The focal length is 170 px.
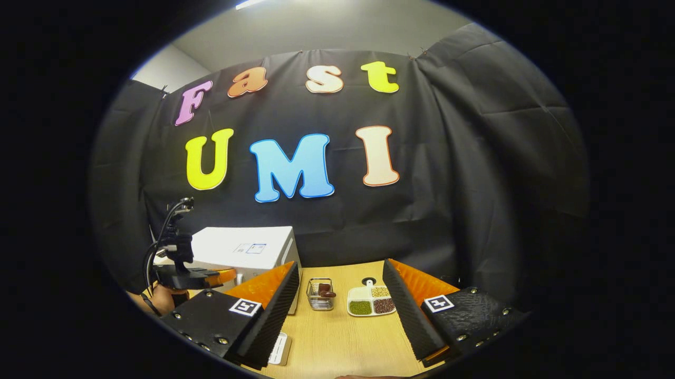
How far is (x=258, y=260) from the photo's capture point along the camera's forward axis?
0.352m

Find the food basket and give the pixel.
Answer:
(320, 295)

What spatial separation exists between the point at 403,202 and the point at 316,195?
0.394m

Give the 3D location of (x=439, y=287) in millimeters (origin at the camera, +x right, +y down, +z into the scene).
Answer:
(70, 74, 84)

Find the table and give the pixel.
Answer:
(337, 342)

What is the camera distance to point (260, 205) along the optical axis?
2.262 ft

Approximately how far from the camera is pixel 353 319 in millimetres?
359

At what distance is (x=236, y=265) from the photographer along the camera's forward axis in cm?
31.9

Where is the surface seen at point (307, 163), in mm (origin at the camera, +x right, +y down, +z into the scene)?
(-133, -140, 699)

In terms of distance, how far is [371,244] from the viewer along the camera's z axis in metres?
0.719

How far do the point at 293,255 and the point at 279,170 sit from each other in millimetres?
398

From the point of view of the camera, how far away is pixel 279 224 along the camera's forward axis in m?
0.701

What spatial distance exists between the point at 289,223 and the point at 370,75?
3.155 feet

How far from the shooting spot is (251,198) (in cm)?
68.1

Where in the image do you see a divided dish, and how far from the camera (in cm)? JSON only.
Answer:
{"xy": [372, 302], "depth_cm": 41.4}

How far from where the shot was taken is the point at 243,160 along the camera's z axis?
25.99 inches

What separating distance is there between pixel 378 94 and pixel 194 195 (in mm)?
1097
